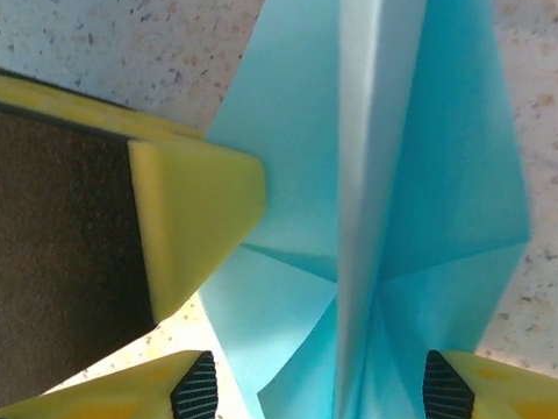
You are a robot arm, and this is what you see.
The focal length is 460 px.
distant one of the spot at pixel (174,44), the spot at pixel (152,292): The spot at pixel (174,44)
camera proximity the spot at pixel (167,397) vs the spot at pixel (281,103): The spot at pixel (167,397)
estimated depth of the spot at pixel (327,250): 0.121 meters
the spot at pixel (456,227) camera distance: 0.114 meters
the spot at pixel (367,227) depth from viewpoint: 0.116 meters
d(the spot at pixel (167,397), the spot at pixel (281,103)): 0.081 meters
